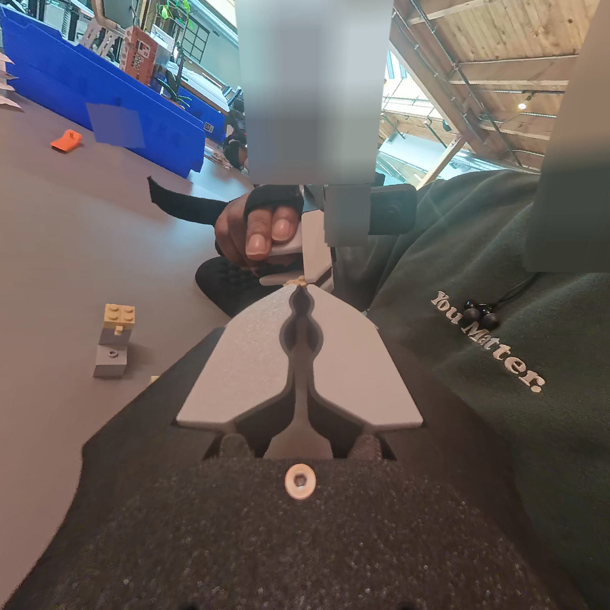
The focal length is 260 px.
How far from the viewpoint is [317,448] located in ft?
0.719

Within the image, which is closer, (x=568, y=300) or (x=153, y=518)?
(x=153, y=518)

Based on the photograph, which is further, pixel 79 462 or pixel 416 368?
pixel 79 462

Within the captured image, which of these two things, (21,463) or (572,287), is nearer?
(21,463)

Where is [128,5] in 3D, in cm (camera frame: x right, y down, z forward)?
(-54.7, -92.9, 79.4)

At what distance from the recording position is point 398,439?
61 millimetres

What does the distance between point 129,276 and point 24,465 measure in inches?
6.56

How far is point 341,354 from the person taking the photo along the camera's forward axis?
8.4cm

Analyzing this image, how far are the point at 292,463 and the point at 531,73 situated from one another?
5.265 meters

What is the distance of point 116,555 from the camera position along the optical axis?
40 millimetres

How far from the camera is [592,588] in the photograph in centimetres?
15.3

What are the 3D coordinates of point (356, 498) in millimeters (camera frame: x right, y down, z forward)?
(9, 35, 47)

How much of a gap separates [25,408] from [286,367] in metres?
0.158

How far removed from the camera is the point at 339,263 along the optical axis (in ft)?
1.453

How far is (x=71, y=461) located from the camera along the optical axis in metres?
0.131

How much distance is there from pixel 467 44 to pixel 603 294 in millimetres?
5641

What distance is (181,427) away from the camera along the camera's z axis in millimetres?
62

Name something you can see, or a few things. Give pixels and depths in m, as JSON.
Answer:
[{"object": "blue bin", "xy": [98, 82], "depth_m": 0.414}, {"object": "grey table", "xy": [66, 247], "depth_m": 0.229}]
